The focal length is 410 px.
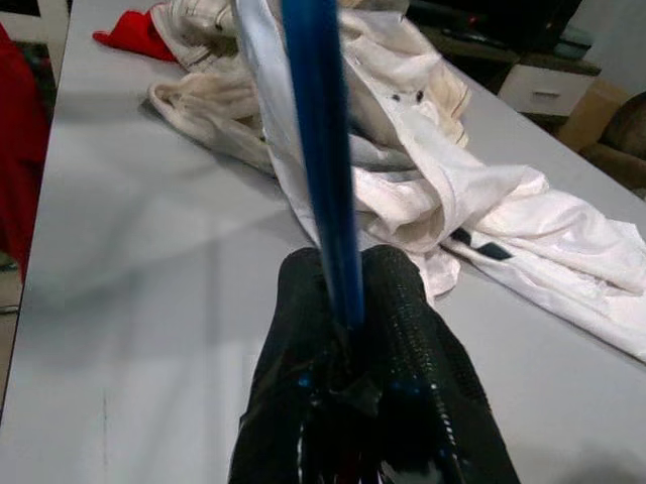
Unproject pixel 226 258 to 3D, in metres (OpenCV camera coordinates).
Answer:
(-0.066, 0.015, 0.274)

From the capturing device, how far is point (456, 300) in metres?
0.317

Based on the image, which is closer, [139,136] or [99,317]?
[99,317]

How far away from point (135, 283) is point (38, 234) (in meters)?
0.066

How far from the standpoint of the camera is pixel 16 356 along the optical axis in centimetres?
18.6

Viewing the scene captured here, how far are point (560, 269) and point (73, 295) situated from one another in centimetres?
38.6

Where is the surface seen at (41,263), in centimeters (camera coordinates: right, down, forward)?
(-15.8, 1.6, 22.7)

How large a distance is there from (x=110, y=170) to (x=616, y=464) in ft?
1.280

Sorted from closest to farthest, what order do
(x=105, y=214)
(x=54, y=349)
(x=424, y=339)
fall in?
(x=424, y=339) → (x=54, y=349) → (x=105, y=214)

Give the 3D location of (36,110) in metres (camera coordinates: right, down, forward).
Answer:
(-0.484, -0.210, 0.685)

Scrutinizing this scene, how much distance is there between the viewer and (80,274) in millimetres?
229

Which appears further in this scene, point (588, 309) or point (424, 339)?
point (588, 309)

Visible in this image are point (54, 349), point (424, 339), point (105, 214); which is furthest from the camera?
point (105, 214)

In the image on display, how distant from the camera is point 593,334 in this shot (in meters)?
0.338

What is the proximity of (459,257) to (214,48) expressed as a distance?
14.90 inches

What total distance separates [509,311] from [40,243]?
0.331 metres

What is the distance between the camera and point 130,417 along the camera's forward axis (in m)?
0.182

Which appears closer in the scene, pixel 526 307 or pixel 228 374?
pixel 228 374

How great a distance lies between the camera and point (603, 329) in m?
0.333

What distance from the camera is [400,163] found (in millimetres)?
320

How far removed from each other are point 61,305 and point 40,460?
0.255 feet

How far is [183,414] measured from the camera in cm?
19.0

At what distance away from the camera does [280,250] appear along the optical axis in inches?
11.71
